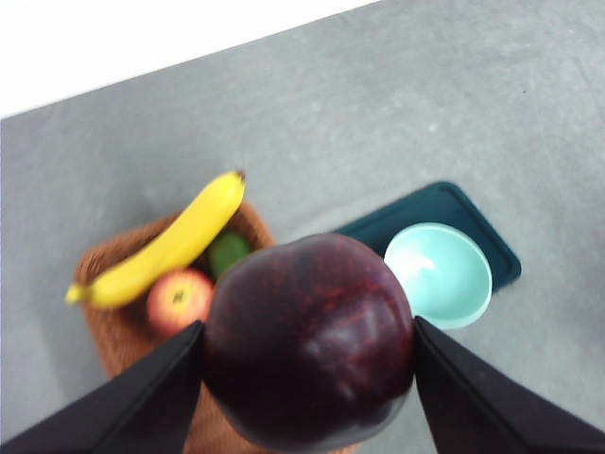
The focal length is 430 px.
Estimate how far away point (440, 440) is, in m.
0.102
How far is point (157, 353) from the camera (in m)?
0.101
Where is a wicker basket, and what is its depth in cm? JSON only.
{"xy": [109, 336], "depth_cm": 40.8}
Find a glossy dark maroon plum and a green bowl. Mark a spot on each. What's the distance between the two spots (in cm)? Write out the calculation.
Glossy dark maroon plum: pixel (310, 338), depth ≈ 9.4 cm
Green bowl: pixel (440, 275), depth ≈ 52.3 cm
Offset across the image ≈ 16.2 cm
Depth offset = 52.3 − 9.4 = 42.9 cm
Distance = √(offset across the image² + depth offset²) = √(16.2² + 42.9²) = 45.9 cm
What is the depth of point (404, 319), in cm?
10.6
